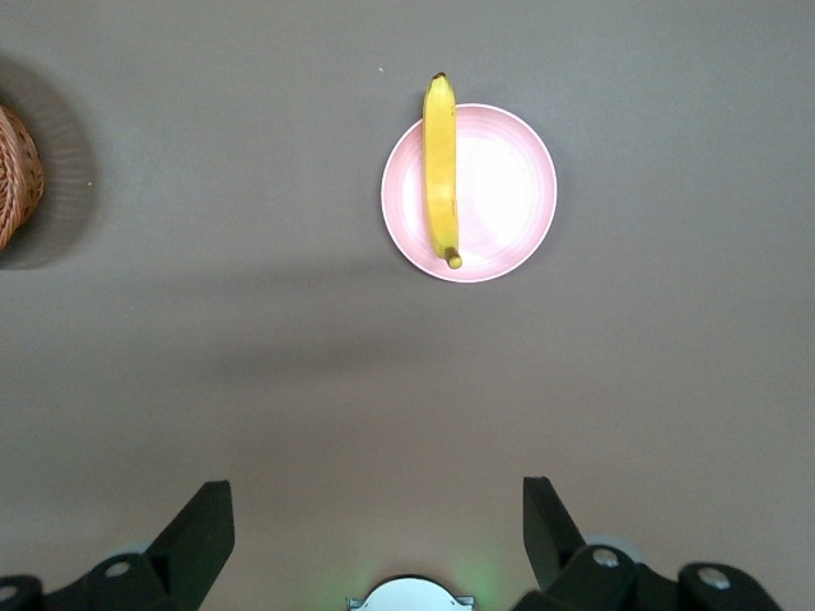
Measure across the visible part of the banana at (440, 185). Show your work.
Physical size ≈ 18.6 cm
Edges: (436, 74), (444, 259)
Size in pixels = √((444 - 436)² + (259 - 74)²) = 185 px
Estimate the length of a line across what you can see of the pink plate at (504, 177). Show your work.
Physical size ≈ 19.6 cm
Edges: (469, 105), (469, 281)
Size in pixels = 281 - 105 = 176 px
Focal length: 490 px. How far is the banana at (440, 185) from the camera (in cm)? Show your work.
Distance from the camera = focal length × physical size / size in pixels = 490 × 18.6 / 185 = 49.3 cm
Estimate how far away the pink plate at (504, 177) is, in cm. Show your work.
Distance from the camera = focal length × physical size / size in pixels = 490 × 19.6 / 176 = 54.6 cm
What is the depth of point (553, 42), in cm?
53.0
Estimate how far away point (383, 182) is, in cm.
55.3
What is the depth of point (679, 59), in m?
0.528
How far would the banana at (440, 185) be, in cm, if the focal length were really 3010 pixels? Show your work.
Distance from the camera = focal length × physical size / size in pixels = 3010 × 18.6 / 185 = 302.6 cm
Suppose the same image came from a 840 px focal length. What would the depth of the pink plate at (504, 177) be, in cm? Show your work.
Distance from the camera = focal length × physical size / size in pixels = 840 × 19.6 / 176 = 93.5 cm
